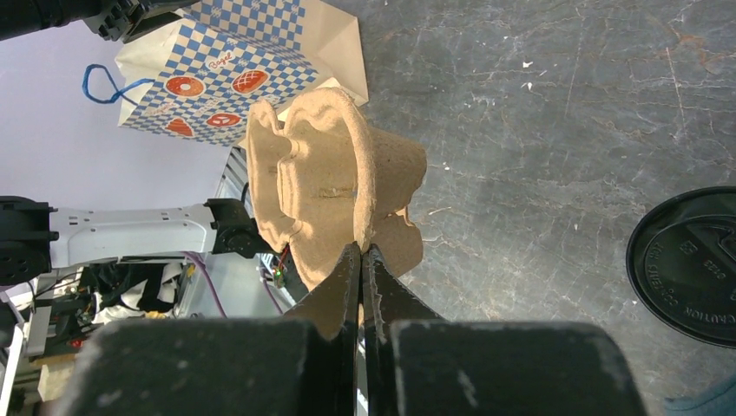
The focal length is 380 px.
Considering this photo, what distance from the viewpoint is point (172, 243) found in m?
0.539

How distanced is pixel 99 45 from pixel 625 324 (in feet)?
2.800

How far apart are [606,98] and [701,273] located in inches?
8.10

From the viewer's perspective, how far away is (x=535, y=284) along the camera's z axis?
15.02 inches

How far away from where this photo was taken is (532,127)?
0.398 meters

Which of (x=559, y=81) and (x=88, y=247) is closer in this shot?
(x=559, y=81)

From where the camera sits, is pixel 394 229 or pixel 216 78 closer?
pixel 394 229

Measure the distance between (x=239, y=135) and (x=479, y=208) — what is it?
0.429m

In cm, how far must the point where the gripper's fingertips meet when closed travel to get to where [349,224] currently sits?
2.8

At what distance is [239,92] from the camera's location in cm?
51.0

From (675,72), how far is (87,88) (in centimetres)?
84.4

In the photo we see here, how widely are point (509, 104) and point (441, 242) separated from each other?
178mm

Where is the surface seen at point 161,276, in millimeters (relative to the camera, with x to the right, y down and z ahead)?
(-533, 177, 973)

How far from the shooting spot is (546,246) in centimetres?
37.7

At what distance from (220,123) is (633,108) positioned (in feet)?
1.765

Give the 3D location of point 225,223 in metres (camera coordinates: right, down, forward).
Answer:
(-0.218, 0.021, 0.580)

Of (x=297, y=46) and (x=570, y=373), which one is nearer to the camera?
(x=570, y=373)

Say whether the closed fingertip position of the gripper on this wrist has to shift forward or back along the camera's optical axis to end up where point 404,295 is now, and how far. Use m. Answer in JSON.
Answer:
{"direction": "back", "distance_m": 0.058}

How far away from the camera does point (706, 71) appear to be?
304 mm

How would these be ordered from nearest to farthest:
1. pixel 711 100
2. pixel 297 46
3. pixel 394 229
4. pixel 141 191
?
pixel 394 229, pixel 711 100, pixel 297 46, pixel 141 191

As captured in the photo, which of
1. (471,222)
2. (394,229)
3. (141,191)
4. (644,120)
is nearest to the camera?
(394,229)

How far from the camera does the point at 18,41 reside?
58.5 cm

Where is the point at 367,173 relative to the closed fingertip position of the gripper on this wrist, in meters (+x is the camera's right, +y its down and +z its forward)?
(0.002, -0.029, -0.018)

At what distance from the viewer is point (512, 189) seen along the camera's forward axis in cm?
40.7

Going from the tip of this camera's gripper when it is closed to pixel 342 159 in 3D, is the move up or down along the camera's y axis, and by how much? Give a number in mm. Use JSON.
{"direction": "up", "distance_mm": 39}

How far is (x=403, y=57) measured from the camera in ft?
1.762

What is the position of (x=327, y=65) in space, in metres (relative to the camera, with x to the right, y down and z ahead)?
(-0.056, -0.211, 0.548)
